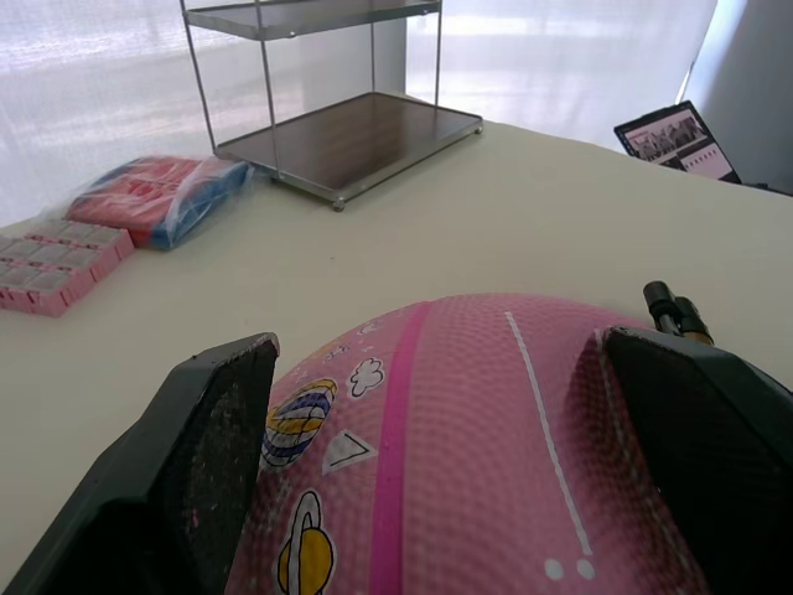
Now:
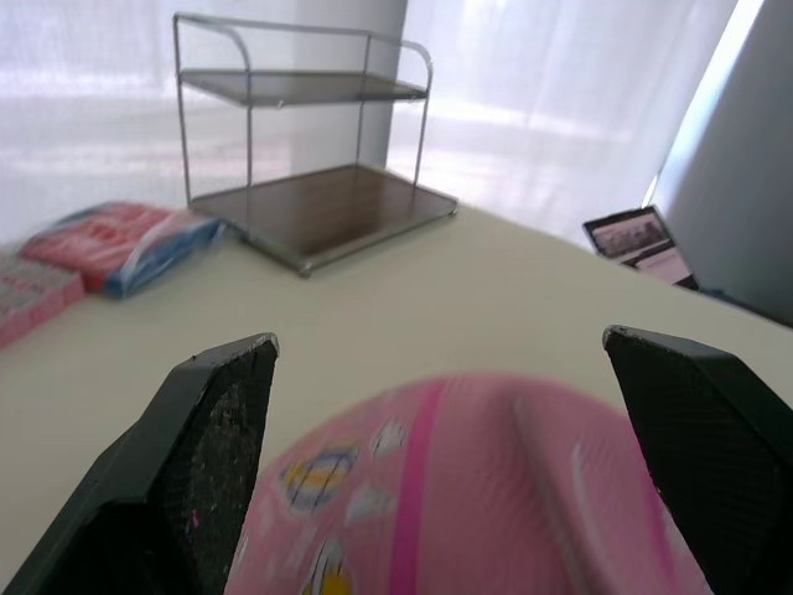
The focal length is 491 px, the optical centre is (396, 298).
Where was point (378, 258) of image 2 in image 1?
[408, 184]
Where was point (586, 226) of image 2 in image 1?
[618, 130]
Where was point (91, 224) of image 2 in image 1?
[126, 182]
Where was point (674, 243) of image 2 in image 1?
[713, 139]
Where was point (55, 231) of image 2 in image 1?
[94, 191]
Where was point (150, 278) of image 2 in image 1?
[192, 226]
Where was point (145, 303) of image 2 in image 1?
[192, 250]
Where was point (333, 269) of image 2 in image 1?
[366, 200]
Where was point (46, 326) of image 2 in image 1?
[107, 280]
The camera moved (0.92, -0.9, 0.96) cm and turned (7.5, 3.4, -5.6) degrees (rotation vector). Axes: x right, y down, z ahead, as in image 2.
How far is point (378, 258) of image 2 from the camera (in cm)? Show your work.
In image 1: (408, 184)
Lens distortion: small
Without the rotation = (408, 184) rotated by (-7.5, -3.4, 5.6) degrees = (387, 250)
Disparity in x = 387 − 378 = 9 px, too small to triangulate
Depth ≈ 53.5 cm
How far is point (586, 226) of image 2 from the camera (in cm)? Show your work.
In image 1: (618, 130)
Lens distortion: small
Without the rotation = (618, 130) rotated by (-7.5, -3.4, 5.6) degrees = (589, 222)
Disparity in y = 222 − 226 = -4 px, too small to triangulate
Depth ≈ 97.3 cm
